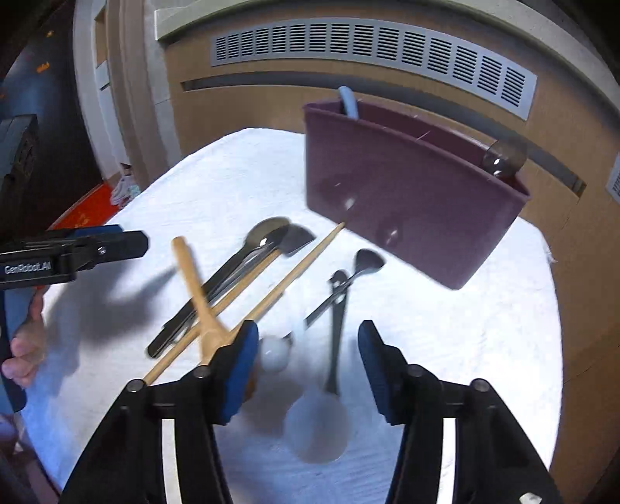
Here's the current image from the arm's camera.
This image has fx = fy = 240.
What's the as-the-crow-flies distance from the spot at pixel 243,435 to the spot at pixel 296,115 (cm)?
approx. 45.2 cm
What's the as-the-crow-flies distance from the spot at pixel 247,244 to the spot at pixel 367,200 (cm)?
approx. 10.5 cm
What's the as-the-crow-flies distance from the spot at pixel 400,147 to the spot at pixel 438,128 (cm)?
approx. 7.8 cm
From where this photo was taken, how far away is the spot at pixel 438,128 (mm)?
approx. 165 mm
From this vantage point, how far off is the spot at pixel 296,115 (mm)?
approx. 373 mm
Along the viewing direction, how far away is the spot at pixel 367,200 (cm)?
approx. 18.2 cm
